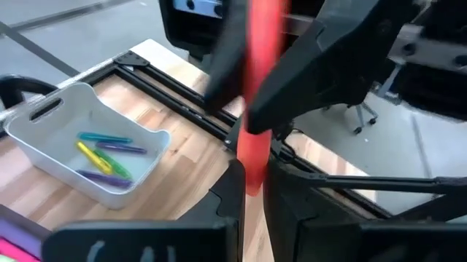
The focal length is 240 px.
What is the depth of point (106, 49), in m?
1.60
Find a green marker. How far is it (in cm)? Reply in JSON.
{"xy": [120, 170], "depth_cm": 41.2}
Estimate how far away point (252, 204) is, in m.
0.47
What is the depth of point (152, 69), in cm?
56.7
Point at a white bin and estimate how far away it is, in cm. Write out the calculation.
Position in the image: (44, 135)
Edges: (60, 179), (104, 104)
Apparent span = √((104 - 60)² + (179 - 104)²) = 87 px
True span ≈ 14.4 cm
Depth = focal length × true span / apparent span = 240 × 14.4 / 87 = 39.7 cm
